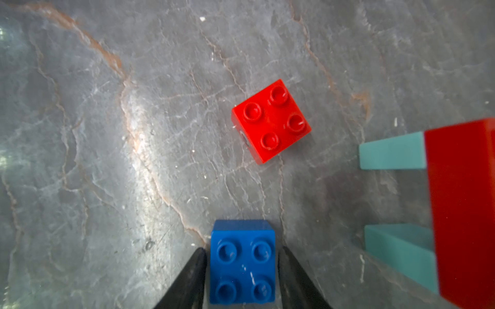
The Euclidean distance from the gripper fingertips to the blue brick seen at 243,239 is 0.7 in.
